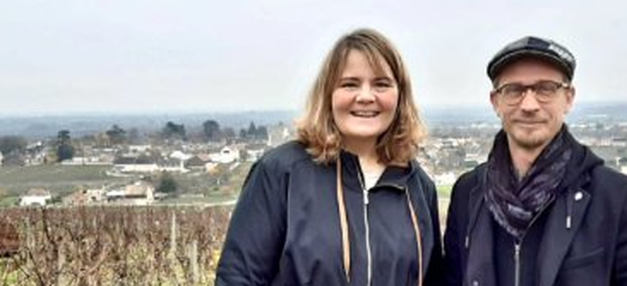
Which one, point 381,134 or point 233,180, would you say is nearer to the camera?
point 381,134

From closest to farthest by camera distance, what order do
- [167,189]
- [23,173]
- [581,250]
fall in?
1. [581,250]
2. [167,189]
3. [23,173]

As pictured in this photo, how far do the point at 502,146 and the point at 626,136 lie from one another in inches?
1399

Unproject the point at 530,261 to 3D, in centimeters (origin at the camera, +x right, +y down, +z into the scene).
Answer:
(58, 32, 180)

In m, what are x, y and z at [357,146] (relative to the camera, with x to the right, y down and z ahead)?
(0.13, 0.01, 2.02)

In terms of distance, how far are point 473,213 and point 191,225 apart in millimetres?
15310

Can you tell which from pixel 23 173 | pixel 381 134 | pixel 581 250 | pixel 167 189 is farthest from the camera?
pixel 23 173

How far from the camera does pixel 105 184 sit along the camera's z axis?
122 feet

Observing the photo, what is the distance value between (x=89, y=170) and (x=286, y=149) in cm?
4410

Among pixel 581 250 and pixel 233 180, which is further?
pixel 233 180

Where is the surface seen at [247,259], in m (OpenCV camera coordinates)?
(-0.18, 0.32, 1.89)

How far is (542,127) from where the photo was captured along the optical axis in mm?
1806

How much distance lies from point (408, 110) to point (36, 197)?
31434mm

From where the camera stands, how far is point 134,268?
9771 millimetres

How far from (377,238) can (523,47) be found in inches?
25.7

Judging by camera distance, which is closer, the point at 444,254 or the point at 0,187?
the point at 444,254

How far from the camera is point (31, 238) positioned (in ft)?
32.1

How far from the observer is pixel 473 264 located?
1.87 metres

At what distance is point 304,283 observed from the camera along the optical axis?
186 cm

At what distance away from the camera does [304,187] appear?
193cm

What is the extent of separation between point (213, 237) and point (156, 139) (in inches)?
1591

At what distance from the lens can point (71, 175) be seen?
42.5 meters

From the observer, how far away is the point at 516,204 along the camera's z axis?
1804mm
